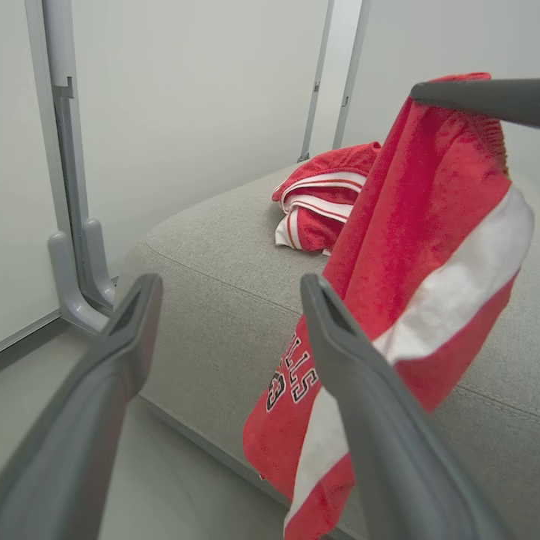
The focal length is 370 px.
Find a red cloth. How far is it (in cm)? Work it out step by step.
Pixel: (318, 192)
Edges: (290, 246), (337, 149)
Span in pixels = √((337 - 290)² + (246 - 149)²) = 108 px
Real span ≈ 12.0 cm
Depth = focal length × real span / span in pixels = 370 × 12.0 / 108 = 41.1 cm
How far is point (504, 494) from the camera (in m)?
0.279
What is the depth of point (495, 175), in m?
0.178
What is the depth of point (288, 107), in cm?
127.0
